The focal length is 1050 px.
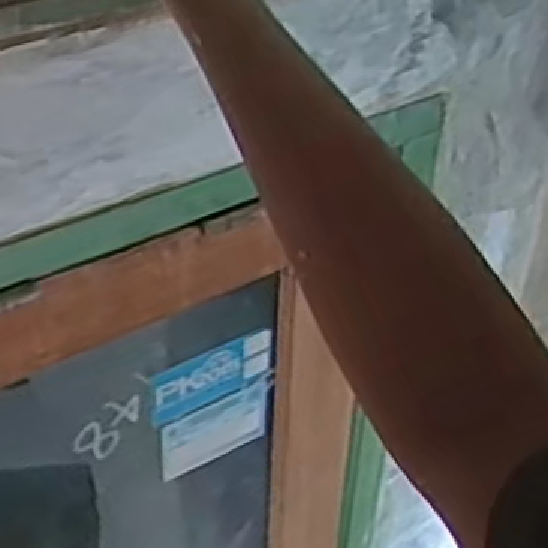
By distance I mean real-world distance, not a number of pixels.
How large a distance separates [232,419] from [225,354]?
72mm

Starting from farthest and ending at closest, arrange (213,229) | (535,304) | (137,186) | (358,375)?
(535,304), (213,229), (137,186), (358,375)

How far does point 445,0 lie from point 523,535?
1.289 ft

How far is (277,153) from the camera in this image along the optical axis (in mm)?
435

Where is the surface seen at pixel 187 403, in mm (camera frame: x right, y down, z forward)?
(-61, 92, 764)

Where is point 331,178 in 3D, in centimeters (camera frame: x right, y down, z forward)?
(2.3, -3.8, 42.1)

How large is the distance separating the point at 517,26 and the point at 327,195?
1.080 feet

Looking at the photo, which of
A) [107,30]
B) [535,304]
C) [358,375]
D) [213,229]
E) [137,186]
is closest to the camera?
[358,375]

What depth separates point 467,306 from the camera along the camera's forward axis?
0.40 metres

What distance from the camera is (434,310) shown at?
39.9cm

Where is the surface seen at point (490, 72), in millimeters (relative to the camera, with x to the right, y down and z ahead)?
(149, -139, 712)

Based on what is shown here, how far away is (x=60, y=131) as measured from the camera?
0.54 meters

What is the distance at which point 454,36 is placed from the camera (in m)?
0.67

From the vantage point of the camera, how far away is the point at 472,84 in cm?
71.1

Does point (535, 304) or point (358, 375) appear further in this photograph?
point (535, 304)

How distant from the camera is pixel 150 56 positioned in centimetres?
54.4

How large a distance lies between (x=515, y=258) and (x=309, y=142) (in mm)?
496

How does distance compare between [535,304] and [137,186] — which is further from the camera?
[535,304]

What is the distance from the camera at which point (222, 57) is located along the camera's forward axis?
0.45m

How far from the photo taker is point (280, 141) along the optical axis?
433mm

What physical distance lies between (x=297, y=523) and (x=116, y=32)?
551mm

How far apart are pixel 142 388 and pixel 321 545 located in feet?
1.11
